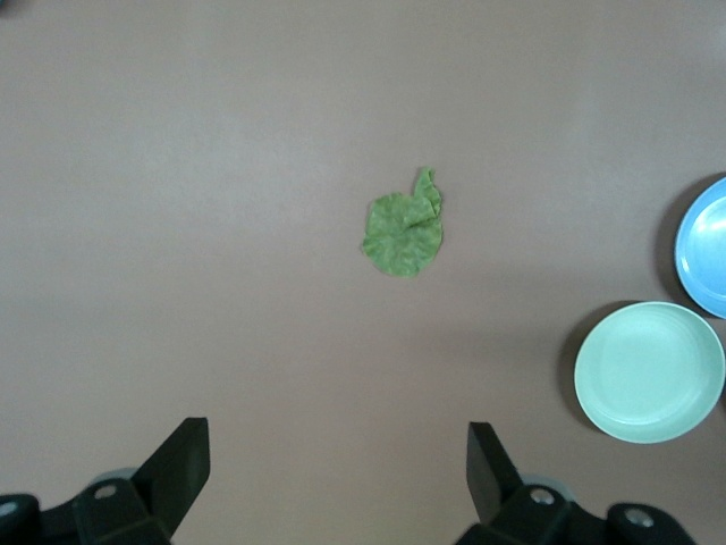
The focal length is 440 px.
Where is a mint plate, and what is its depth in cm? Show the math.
Pixel: (649, 371)
Opposite edges: (649, 302), (649, 443)
Size in pixels = 443 - 302 = 141 px
Physical size ≈ 19.7 cm
Distance from the camera = focal length · physical size / size in pixels = 440 · 19.7 / 141 = 61.5 cm
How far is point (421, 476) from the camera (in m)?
0.647
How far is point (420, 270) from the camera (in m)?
0.609
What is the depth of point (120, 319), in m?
0.635
